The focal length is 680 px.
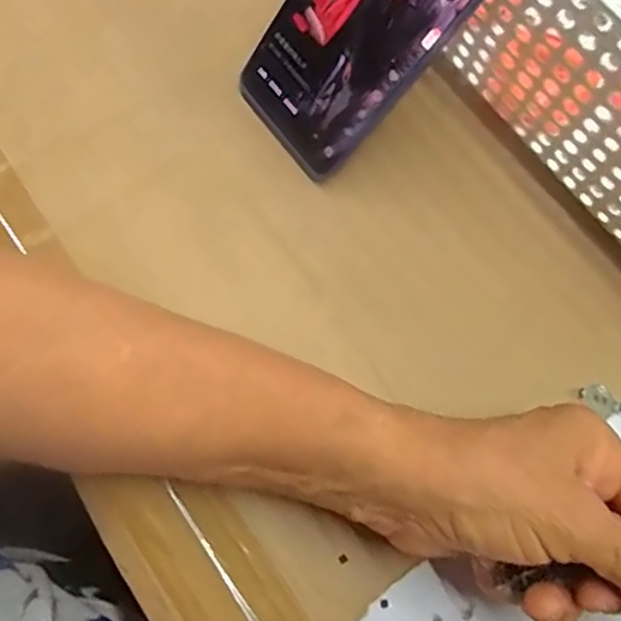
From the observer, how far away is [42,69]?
35.9cm

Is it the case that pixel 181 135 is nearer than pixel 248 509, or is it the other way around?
pixel 248 509

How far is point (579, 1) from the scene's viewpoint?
34.1 centimetres

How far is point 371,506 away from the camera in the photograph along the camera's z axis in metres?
0.266

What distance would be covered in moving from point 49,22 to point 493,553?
0.348 metres

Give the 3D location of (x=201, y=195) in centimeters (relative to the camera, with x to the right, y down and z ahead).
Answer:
(-5.8, -6.1, 35.4)

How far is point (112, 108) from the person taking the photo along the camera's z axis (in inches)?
14.16

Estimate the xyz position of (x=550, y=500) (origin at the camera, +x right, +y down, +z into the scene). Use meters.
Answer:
(0.084, 0.066, 0.244)

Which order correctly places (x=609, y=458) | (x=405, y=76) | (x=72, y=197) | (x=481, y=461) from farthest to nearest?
(x=72, y=197) > (x=405, y=76) > (x=609, y=458) > (x=481, y=461)

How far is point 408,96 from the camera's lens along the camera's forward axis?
1.208 ft

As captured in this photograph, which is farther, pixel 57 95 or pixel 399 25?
pixel 57 95

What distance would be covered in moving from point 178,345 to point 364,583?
13.6 centimetres

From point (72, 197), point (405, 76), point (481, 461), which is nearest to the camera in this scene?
point (481, 461)

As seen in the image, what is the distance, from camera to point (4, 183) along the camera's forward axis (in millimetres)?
339

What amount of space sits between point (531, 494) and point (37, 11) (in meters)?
0.353

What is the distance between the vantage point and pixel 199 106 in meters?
0.370

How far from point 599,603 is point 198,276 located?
22.2cm

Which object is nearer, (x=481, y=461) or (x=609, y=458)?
(x=481, y=461)

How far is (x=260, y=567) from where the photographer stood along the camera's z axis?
0.310m

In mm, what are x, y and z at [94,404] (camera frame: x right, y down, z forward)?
(-83, 35, 261)

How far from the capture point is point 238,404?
0.859ft

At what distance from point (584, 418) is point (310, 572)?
0.136m

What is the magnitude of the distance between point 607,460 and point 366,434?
0.098 meters
